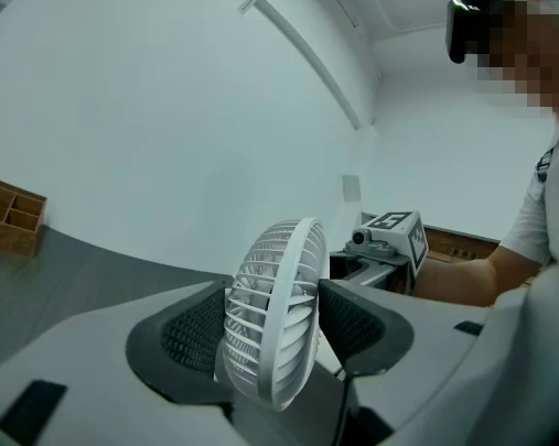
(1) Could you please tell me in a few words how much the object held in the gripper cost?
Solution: Sorry, the photo can't show that.
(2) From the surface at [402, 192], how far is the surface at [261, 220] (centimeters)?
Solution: My estimate is 108.7 cm.
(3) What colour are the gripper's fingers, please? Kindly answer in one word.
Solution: Black
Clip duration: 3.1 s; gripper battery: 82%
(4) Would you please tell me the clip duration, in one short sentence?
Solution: The clip duration is 3.1 s.
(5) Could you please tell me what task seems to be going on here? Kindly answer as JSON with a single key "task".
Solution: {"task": "gripping a small object and holding it above a surface"}
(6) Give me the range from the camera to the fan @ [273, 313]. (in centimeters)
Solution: Its depth is about 7.6 cm.
